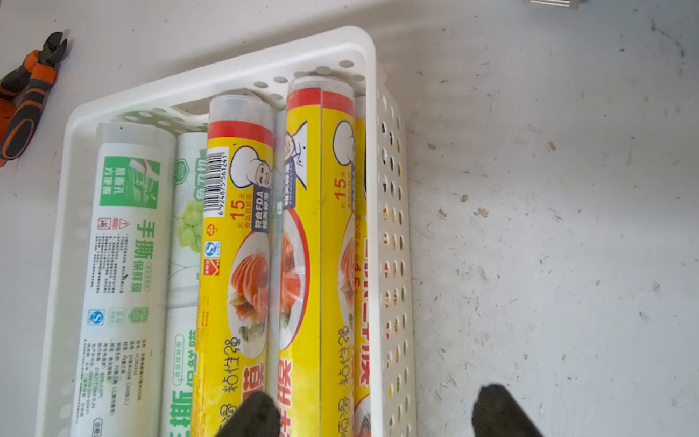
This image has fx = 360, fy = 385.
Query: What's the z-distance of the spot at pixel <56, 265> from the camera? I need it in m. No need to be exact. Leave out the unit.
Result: 0.28
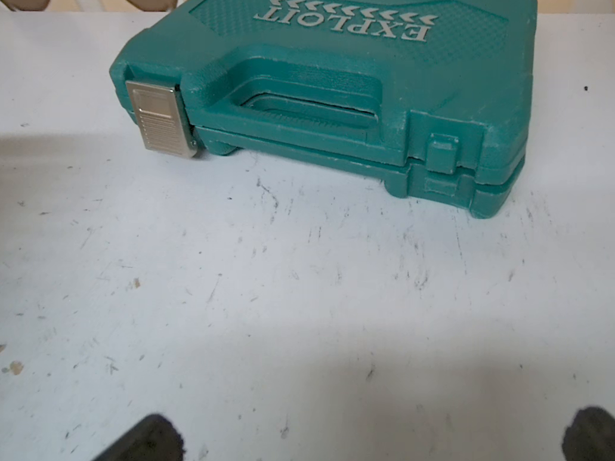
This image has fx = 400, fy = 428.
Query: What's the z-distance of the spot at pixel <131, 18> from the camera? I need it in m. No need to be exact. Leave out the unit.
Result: 0.40
